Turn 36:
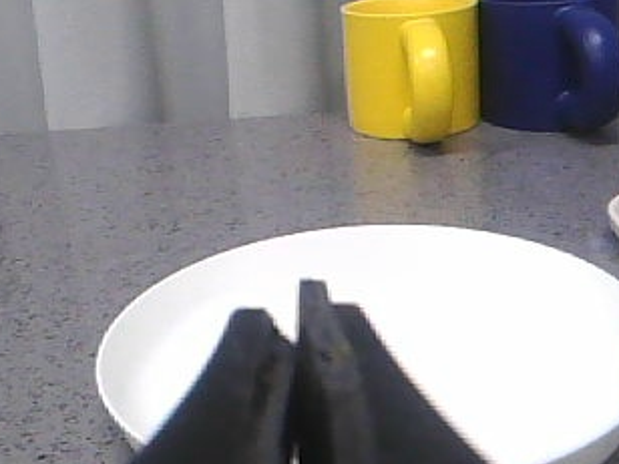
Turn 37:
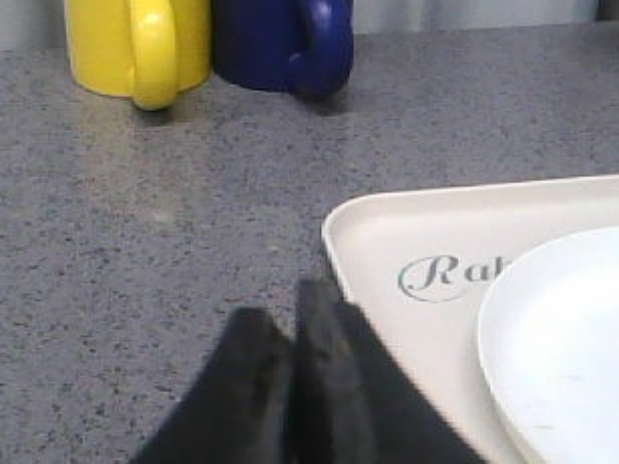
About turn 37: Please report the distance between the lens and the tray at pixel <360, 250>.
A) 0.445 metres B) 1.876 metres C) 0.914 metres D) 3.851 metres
A
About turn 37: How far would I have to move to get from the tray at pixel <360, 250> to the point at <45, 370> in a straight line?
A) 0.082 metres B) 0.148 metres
B
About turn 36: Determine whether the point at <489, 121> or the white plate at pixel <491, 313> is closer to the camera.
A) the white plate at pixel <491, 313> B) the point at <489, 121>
A
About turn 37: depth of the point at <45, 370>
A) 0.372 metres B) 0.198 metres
A
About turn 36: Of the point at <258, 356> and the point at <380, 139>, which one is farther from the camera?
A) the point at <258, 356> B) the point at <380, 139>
B
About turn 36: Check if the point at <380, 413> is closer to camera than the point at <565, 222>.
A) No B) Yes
B
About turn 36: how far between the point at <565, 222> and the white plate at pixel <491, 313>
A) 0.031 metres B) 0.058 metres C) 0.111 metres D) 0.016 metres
C
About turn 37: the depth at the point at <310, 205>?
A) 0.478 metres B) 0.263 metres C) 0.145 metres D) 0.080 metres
A
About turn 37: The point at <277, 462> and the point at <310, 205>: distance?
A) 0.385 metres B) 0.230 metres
A
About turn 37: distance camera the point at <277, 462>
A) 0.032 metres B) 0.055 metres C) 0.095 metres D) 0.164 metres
C
